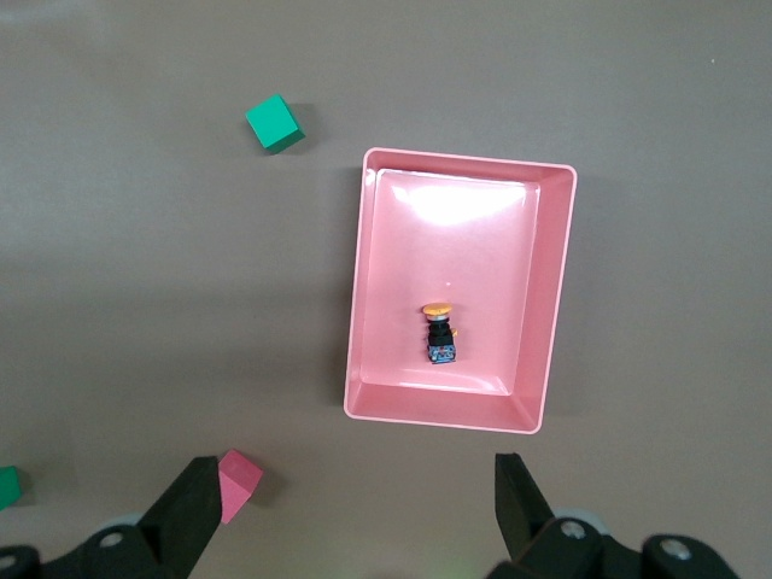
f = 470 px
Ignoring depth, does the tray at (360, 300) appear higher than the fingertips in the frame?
Yes.

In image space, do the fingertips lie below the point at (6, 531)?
No.

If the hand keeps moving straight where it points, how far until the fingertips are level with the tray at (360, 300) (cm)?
43.0 cm.

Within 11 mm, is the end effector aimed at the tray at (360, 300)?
No.

